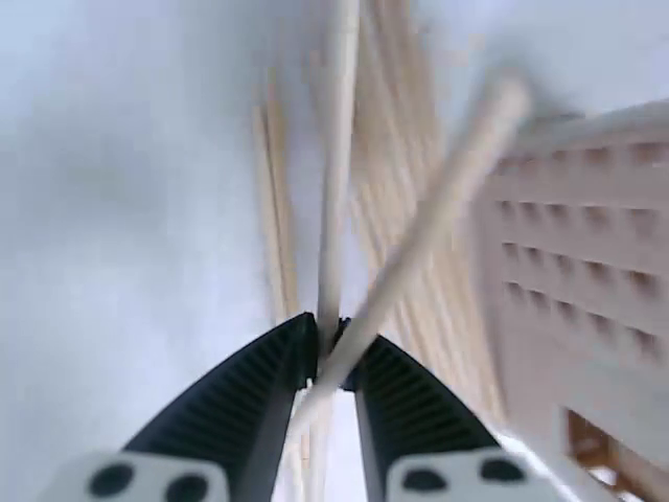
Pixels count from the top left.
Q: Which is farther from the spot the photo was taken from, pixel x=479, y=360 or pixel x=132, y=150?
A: pixel x=479, y=360
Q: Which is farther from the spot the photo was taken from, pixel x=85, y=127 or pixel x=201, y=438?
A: pixel x=85, y=127
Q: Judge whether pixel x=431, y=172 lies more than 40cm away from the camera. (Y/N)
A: N
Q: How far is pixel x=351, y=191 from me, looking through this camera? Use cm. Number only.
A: 19.0
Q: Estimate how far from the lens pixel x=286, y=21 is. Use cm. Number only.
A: 17.4
